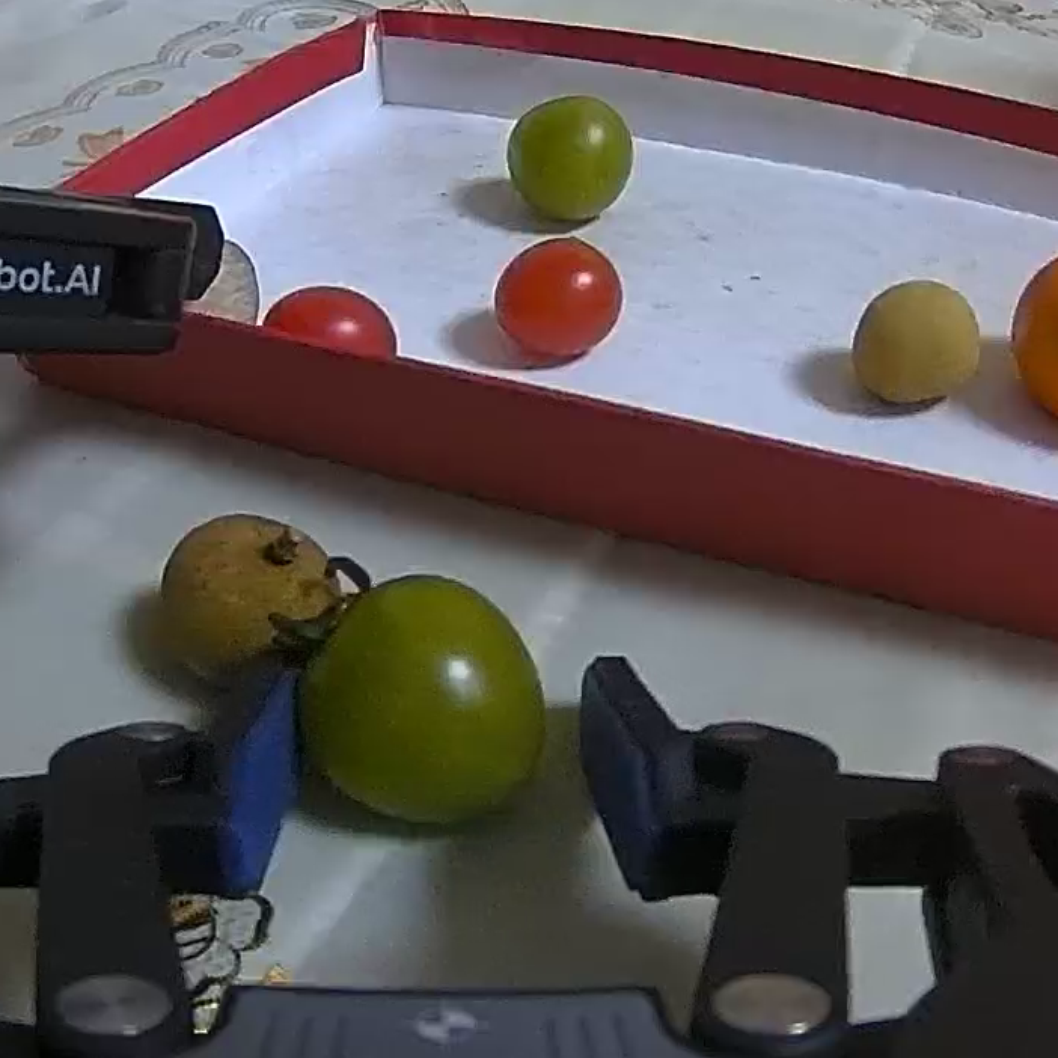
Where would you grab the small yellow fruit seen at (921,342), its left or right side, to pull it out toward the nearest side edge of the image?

right

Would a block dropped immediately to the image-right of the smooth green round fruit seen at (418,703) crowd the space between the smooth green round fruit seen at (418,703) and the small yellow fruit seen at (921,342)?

yes

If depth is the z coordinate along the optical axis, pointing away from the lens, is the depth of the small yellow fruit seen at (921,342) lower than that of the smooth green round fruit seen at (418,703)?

no

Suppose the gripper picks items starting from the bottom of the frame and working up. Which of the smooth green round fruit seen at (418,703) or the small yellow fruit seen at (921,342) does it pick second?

the small yellow fruit

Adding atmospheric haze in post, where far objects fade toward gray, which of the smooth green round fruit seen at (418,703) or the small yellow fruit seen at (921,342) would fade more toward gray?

the small yellow fruit

